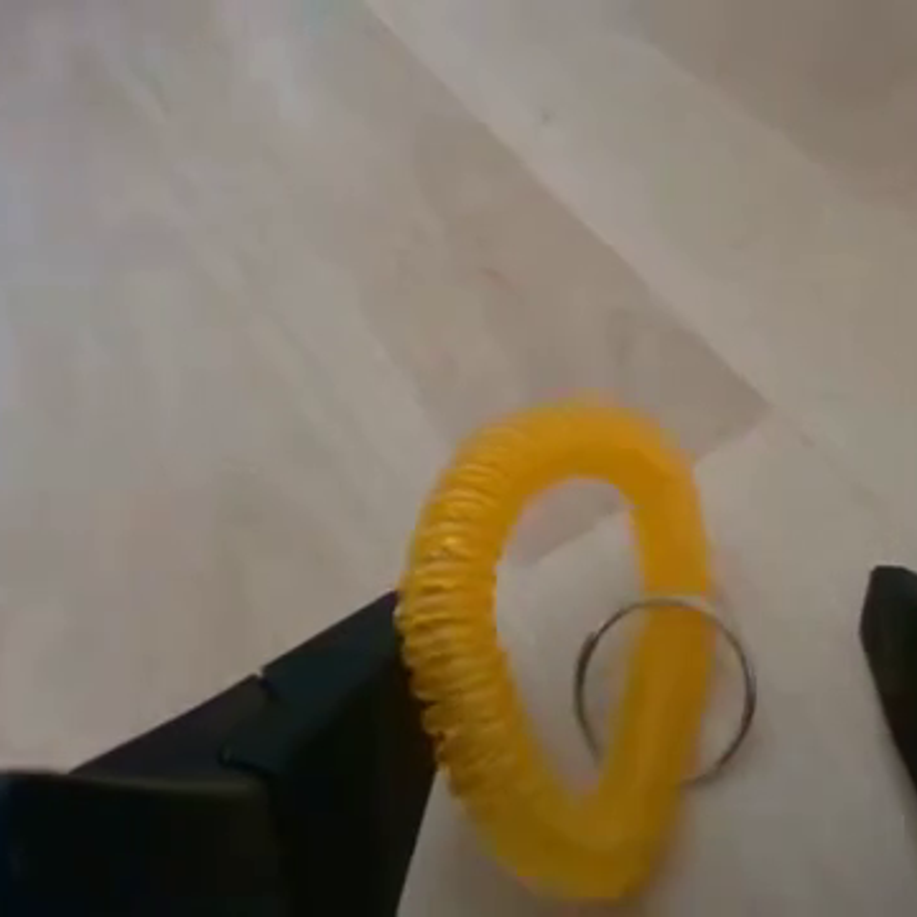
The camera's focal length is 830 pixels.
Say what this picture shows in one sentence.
A yellow spiral coil loop with a metal ring attached is seen between black gripper jaws, above a pale wood-look surface.
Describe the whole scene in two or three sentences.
A stretchy yellow coil forms a loop in the lower part of the view, with a thin metal ring around one side of it. Black gripper parts show at the lower left and the right edge. The background is a pale, wood-look surface with visible seams.
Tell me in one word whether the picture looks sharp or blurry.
Blurry
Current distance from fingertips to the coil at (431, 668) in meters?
0.035
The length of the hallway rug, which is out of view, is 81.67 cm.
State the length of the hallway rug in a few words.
81.67 cm
